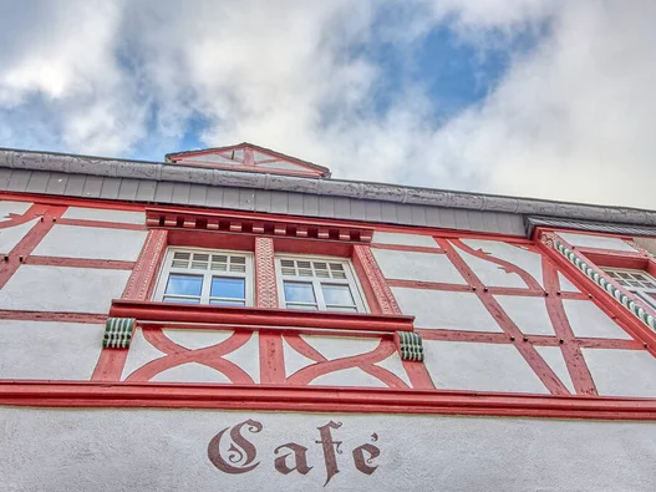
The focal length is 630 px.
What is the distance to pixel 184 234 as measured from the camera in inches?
288

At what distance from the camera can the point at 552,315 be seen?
22.0ft

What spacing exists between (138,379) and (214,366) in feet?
1.91

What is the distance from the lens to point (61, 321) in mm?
5310

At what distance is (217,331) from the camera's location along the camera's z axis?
5423 millimetres

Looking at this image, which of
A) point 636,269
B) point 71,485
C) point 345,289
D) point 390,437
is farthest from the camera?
point 636,269

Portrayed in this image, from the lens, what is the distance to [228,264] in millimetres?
7104

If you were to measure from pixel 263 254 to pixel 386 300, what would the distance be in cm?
156

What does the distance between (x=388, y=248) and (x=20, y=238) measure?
4.05 metres

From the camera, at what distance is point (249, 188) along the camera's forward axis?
8191 millimetres

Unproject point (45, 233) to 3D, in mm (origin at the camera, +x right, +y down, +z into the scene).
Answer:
(-2988, -132, 6771)

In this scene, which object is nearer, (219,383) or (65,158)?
(219,383)

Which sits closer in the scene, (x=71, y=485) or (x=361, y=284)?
(x=71, y=485)

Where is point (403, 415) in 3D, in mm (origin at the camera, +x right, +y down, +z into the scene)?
(571, 1273, 4745)

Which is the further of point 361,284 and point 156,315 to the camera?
point 361,284

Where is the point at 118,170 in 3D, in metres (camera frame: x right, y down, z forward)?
(-2.60, -0.95, 7.95)

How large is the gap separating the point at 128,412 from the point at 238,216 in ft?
11.9

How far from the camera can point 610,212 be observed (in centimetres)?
909

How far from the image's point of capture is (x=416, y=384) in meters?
5.24

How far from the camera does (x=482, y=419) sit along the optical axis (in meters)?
4.86

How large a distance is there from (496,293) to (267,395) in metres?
3.36

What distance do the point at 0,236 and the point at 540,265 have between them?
6167mm

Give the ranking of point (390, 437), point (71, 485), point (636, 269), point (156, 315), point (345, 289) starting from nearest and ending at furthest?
point (71, 485)
point (390, 437)
point (156, 315)
point (345, 289)
point (636, 269)
